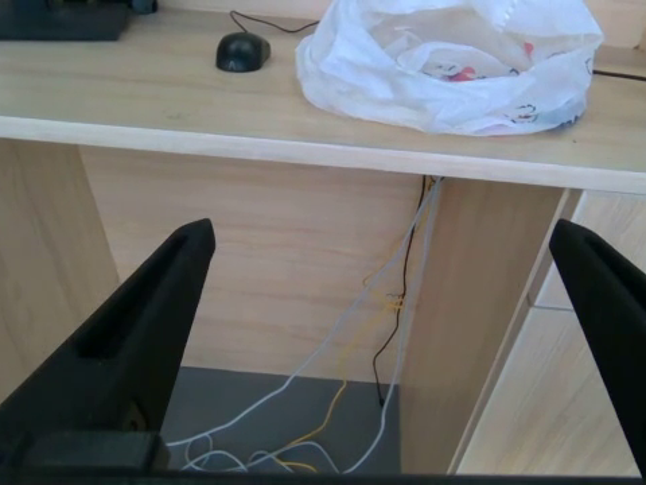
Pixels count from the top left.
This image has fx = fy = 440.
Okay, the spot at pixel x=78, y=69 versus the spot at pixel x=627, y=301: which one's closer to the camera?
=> spot at pixel x=627, y=301
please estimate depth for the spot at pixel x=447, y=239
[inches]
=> 30.9
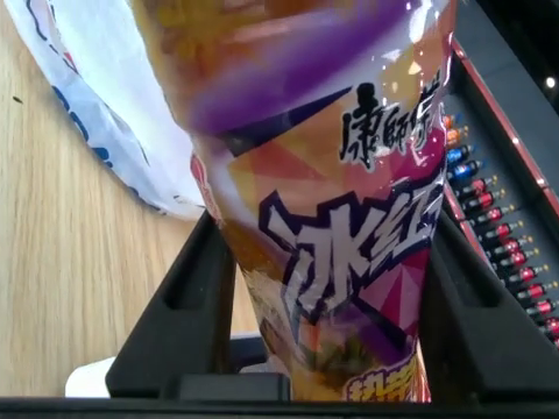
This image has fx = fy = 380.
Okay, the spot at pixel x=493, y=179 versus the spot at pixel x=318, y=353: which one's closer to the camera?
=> spot at pixel x=318, y=353
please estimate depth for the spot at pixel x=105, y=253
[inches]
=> 8.1
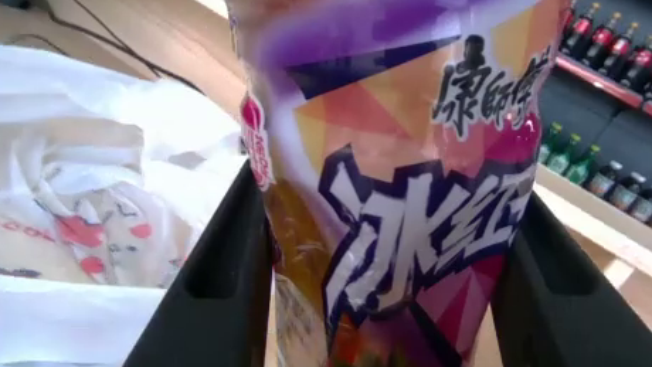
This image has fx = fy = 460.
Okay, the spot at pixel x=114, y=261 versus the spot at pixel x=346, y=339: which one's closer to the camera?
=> spot at pixel x=346, y=339
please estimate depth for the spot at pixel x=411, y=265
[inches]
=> 3.2
